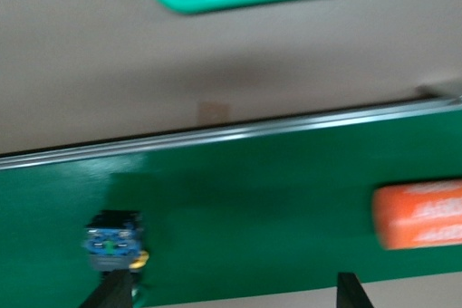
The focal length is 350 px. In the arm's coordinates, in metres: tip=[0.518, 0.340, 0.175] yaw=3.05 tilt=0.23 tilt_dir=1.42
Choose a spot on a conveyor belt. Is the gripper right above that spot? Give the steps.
Conveyor belt: at (268, 206)
Where the gripper would land: (246, 181)
Gap right in the picture ≈ 0.017 m
Gap up in the picture ≈ -0.023 m
Picture right, in the arm's axes = (cos(yaw), sin(yaw)) = (cos(3.05), sin(3.05)) = (-0.996, 0.091)
Picture up, in the arm's axes = (-sin(yaw), cos(yaw)) = (-0.091, -0.996)
Move = gap right · picture right + gap up · picture up = 0.017 · (-0.996, 0.091) + (-0.023) · (-0.091, -0.996) = (-0.015, 0.024) m
Target = tip + move = (0.518, 0.340) + (-0.015, 0.024) = (0.503, 0.364) m
Distance to move = √((-0.015)² + 0.024²) = 0.028 m
Lined up (within 0.02 m)? 0.028 ≥ 0.02, so no
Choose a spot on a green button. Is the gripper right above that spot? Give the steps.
Green button: at (114, 242)
Where the gripper would land: (246, 181)
Gap right in the picture ≈ -0.102 m
Gap up in the picture ≈ -0.044 m
Picture right, in the arm's axes = (cos(yaw), sin(yaw)) = (cos(3.05), sin(3.05)) = (-0.996, 0.091)
Picture up, in the arm's axes = (-sin(yaw), cos(yaw)) = (-0.091, -0.996)
Move = gap right · picture right + gap up · picture up = -0.102 · (-0.996, 0.091) + (-0.044) · (-0.091, -0.996) = (0.106, 0.035) m
Target = tip + move = (0.518, 0.340) + (0.106, 0.035) = (0.624, 0.375) m
Distance to move = √(0.106² + 0.035²) = 0.112 m
Lined up (within 0.02 m)? 0.112 ≥ 0.02, so no
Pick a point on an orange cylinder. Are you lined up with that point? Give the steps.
Orange cylinder: at (447, 214)
Where the gripper would land: (246, 181)
Gap right in the picture ≈ 0.146 m
Gap up in the picture ≈ -0.017 m
Picture right, in the arm's axes = (cos(yaw), sin(yaw)) = (cos(3.05), sin(3.05)) = (-0.996, 0.091)
Picture up, in the arm's axes = (-sin(yaw), cos(yaw)) = (-0.091, -0.996)
Move = gap right · picture right + gap up · picture up = 0.146 · (-0.996, 0.091) + (-0.017) · (-0.091, -0.996) = (-0.144, 0.030) m
Target = tip + move = (0.518, 0.340) + (-0.144, 0.030) = (0.374, 0.370) m
Distance to move = √((-0.144)² + 0.030²) = 0.147 m
Lined up (within 0.02 m)? 0.147 ≥ 0.02, so no
